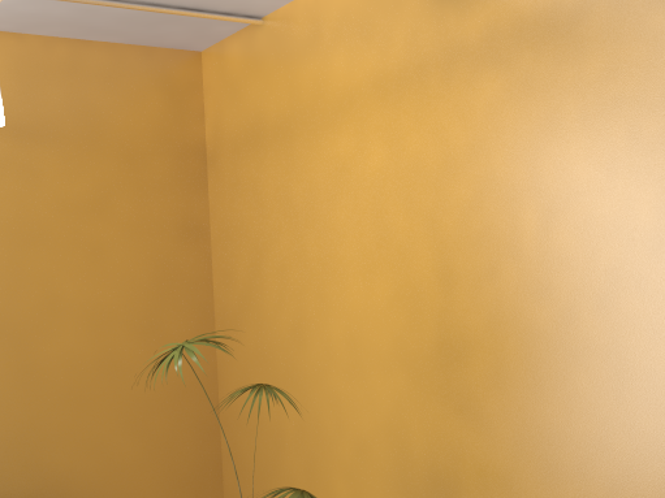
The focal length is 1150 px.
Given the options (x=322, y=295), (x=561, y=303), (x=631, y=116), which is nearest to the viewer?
(x=631, y=116)

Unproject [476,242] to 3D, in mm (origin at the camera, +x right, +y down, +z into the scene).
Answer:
(891, -40, 7085)

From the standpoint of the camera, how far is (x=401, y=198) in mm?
7745

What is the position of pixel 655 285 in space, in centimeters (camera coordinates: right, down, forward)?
(167, 19, 588)

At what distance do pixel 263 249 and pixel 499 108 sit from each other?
301 centimetres

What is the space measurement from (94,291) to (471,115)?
151 inches

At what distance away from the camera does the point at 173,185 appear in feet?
32.7

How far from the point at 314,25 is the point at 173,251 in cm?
242

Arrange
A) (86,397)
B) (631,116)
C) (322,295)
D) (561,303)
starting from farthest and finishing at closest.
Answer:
(86,397), (322,295), (561,303), (631,116)

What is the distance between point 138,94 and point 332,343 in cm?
295

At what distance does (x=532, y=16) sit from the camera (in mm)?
6628

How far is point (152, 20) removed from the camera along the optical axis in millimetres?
9236

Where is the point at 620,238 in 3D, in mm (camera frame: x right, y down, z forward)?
(1535, -54, 6082)

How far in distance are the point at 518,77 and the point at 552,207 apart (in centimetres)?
83

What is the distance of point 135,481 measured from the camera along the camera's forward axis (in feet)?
31.2

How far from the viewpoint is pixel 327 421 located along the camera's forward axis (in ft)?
28.0

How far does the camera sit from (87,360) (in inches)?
370

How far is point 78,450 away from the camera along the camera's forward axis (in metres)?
9.29

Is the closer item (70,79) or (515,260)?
(515,260)

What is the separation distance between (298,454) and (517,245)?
2955 mm

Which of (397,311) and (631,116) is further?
(397,311)

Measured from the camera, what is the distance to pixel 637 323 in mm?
5994

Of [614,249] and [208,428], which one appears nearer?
[614,249]
